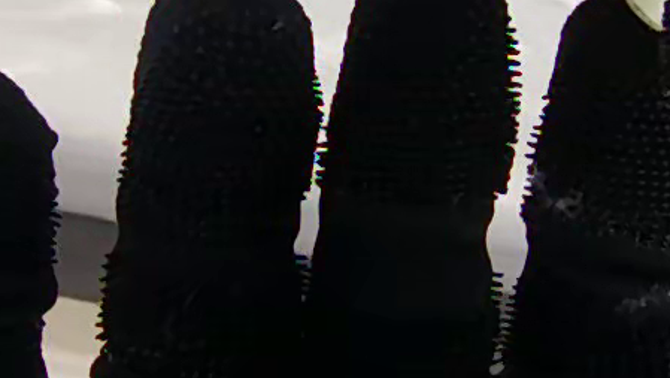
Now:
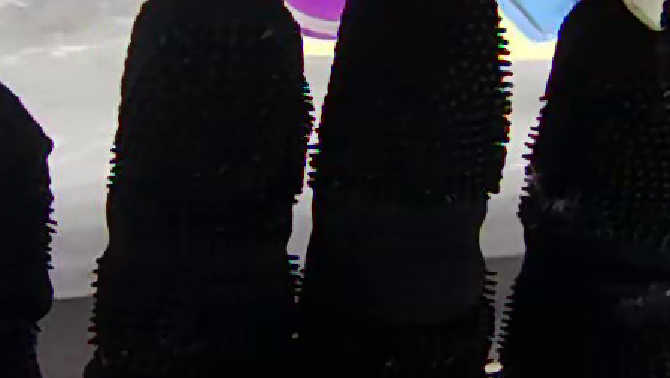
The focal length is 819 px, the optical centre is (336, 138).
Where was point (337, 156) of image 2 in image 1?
on the gripper
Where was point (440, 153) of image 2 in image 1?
on the gripper
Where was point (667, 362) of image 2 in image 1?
on the gripper
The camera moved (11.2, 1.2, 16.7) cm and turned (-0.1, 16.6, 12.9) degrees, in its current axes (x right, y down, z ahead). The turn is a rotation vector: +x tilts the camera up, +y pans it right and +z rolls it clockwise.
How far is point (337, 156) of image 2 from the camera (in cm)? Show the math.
Same point in image 1: it moves with the camera, so can't triangulate
Depth ~ 9.4 cm
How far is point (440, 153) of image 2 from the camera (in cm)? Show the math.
Same point in image 1: it moves with the camera, so can't triangulate
Depth ~ 9.1 cm
